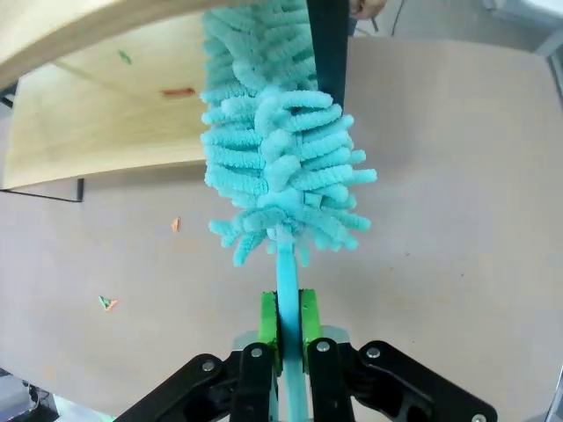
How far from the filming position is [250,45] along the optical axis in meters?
0.118

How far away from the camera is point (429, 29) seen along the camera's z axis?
1.288m

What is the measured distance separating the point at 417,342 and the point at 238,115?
37.0 centimetres

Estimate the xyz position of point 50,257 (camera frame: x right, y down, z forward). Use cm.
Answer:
(-41.2, 7.1, 45.6)

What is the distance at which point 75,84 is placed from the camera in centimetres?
26.8

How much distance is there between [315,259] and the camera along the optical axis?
15.23 inches

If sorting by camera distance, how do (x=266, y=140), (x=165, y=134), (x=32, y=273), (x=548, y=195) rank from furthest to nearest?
(x=32, y=273) → (x=548, y=195) → (x=165, y=134) → (x=266, y=140)

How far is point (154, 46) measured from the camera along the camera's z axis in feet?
0.824

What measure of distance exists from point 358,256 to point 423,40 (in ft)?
1.056

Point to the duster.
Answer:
(277,176)

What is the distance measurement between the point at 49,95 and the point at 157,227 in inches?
9.15

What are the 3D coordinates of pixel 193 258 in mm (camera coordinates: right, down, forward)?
(-119, 55, 412)

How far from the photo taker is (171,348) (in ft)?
1.354

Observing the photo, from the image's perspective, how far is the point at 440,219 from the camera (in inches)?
14.37

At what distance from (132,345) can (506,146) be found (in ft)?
2.031

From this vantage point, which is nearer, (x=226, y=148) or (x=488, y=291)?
(x=226, y=148)

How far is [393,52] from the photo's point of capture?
382mm

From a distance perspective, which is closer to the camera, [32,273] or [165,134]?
[165,134]
